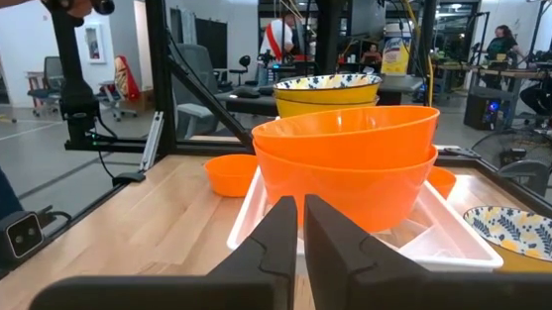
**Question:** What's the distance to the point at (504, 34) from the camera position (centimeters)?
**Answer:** 487.3 centimeters.

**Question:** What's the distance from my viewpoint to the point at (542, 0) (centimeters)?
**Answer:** 475.9 centimeters.

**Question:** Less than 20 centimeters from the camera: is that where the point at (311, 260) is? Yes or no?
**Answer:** Yes.

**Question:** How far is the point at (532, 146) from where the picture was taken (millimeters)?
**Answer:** 2852 millimeters.

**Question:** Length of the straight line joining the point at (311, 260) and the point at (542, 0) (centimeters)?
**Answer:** 651.6 centimeters.

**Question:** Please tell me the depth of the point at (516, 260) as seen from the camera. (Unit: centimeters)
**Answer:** 33.1 centimeters.

